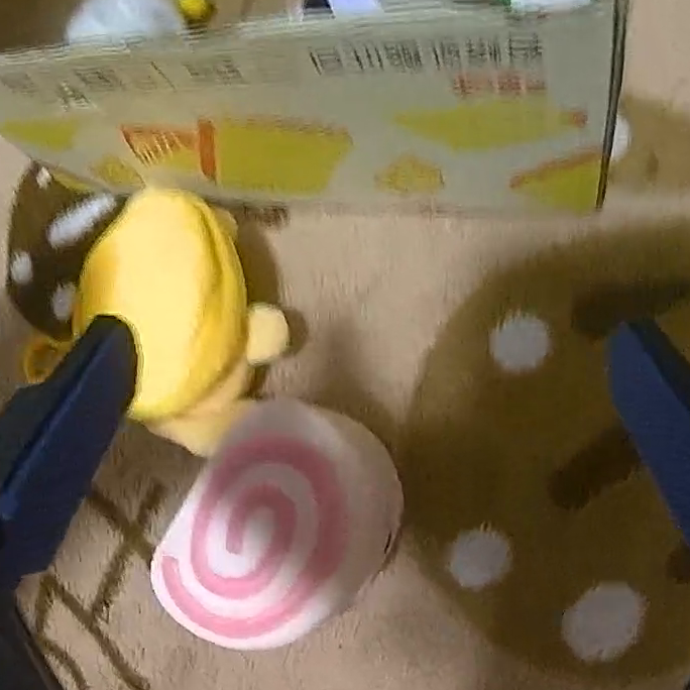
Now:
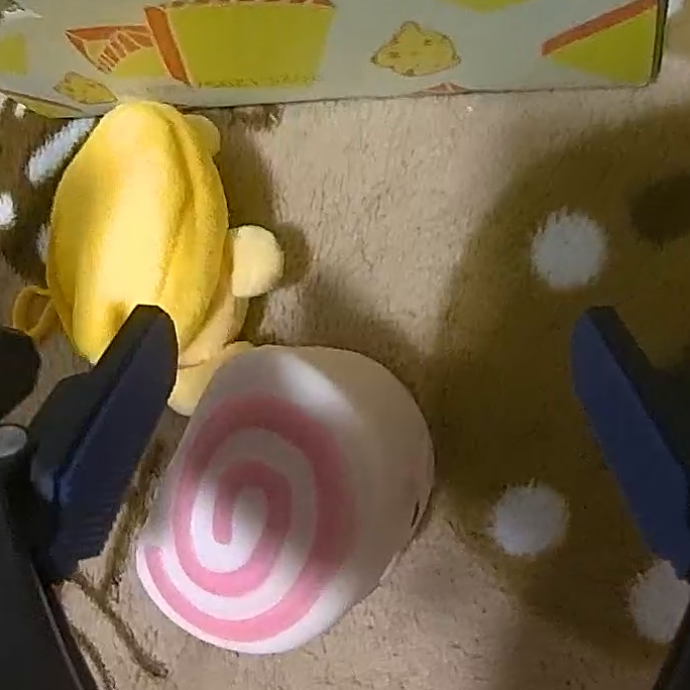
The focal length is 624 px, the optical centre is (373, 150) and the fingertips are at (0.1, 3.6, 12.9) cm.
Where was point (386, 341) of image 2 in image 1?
[367, 407]
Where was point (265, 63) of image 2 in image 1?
[286, 174]
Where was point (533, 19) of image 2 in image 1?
[505, 161]
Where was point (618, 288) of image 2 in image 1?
[559, 373]
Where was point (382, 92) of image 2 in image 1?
[377, 205]
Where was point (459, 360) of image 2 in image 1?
[427, 425]
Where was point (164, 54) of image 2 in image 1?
[202, 157]
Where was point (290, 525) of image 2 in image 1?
[292, 541]
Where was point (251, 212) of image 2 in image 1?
[262, 293]
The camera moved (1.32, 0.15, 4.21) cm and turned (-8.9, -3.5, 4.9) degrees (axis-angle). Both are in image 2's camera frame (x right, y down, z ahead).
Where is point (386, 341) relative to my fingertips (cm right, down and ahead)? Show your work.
In image 1: (367, 407)
Lens distortion: too large to triangulate
Depth by eye: about 17.0 cm
Right of the camera: about 0.4 cm
Down from the camera: about 5.4 cm
Offset = (right, down, depth) - fingertips = (0.4, 5.4, 17.0) - (0.1, 3.6, 12.9) = (0.3, 1.8, 4.1) cm
Between the fingers? no
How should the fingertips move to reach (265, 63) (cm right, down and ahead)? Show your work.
In image 1: (286, 174)
Lens distortion: small
Without the rotation = (286, 174) rotated by (8.9, 3.5, -4.9) degrees = (322, 83)
Disparity in x = 322 - 265 = 57 px
Pixels from centre = 322 - 373 = -51 px
Depth = (focal length * move right - pixels from centre * move ahead) / disparity = (624 * 1.32 - (-51) * 4.21) / 57 = (823.68 - (-214.71)) / 57 = 1038.39 / 57 = 18.2 cm
Right of the camera = (x - centre x) * depth / focal length = (265 - 373) * 18.2 / 624 = -3.1 cm
Down from the camera = (y - centre y) * depth / focal length = (63 - 150) * 18.2 / 624 = -2.5 cm
Offset = (right, down, depth) - fingertips = (-3.1, -2.5, 18.2) - (0.1, 3.6, 12.9) = (-3.2, -6.1, 5.3) cm
Between the fingers? no
